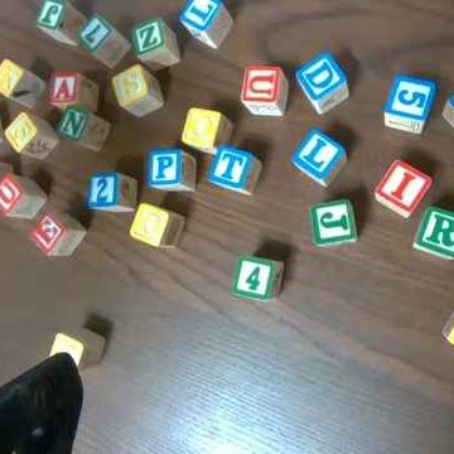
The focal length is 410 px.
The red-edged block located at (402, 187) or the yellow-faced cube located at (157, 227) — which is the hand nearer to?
the red-edged block
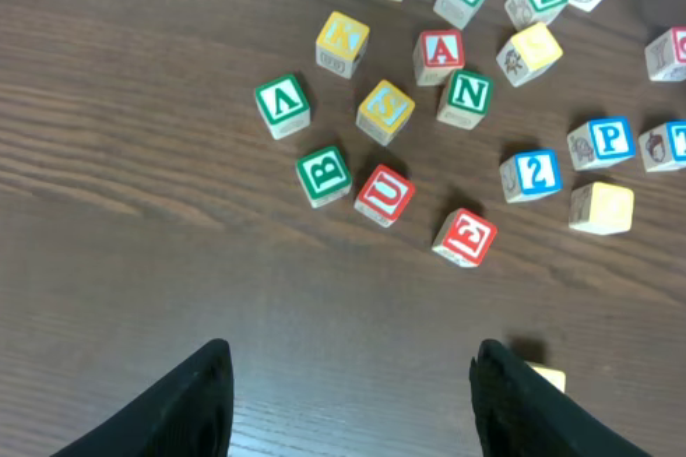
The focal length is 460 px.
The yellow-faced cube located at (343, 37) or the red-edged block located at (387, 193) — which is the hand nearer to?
the red-edged block
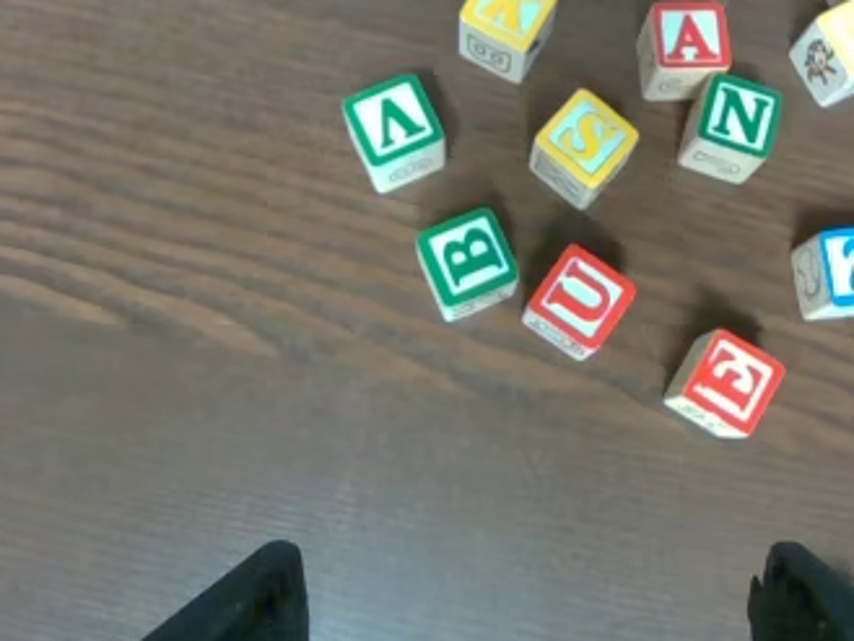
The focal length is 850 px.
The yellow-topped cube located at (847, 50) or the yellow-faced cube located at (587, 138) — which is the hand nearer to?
the yellow-faced cube
